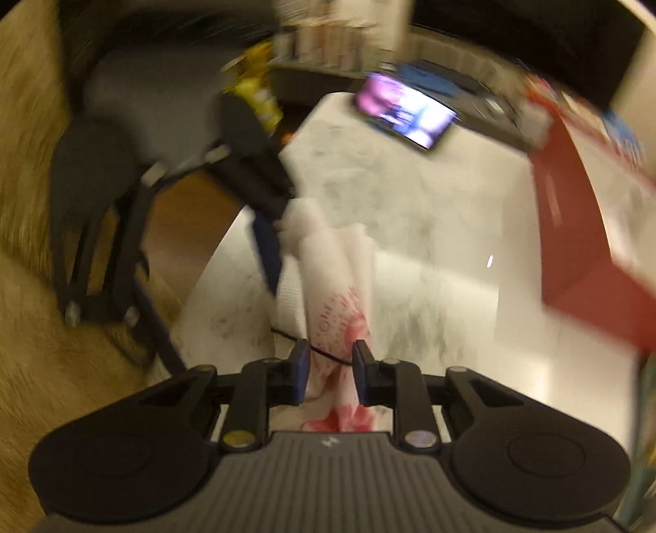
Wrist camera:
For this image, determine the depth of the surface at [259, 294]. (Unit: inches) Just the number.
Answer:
11.9
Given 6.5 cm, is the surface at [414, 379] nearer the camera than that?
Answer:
no
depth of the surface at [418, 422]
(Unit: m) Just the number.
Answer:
0.064
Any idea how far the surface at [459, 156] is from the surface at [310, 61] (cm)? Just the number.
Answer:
119.2
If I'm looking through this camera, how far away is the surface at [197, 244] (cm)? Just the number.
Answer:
125.5
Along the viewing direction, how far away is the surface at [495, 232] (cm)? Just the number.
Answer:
36.3
